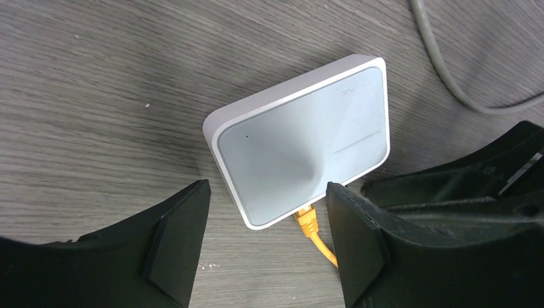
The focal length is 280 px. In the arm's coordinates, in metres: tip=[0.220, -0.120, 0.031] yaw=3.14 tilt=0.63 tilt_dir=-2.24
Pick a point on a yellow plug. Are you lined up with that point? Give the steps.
Yellow plug: at (305, 216)
Spot straight below the gripper: (265, 188)
Gap right in the picture ≈ 0.030 m
Gap up in the picture ≈ -0.030 m
Picture right, in the arm's axes = (cos(yaw), sin(yaw)) = (cos(3.14), sin(3.14)) = (-1.000, 0.002)
Picture up, in the arm's axes = (-sin(yaw), cos(yaw)) = (-0.002, -1.000)
Move = gap right × picture right + gap up × picture up = 0.030 × (-1.000, 0.002) + (-0.030) × (-0.002, -1.000) = (-0.030, 0.030) m
Target = tip + move = (0.220, -0.120) + (-0.030, 0.030) = (0.190, -0.090) m
Length of the move = √((-0.030)² + 0.030²) = 0.042 m
Lined up (within 0.02 m)? 0.042 ≥ 0.02, so no
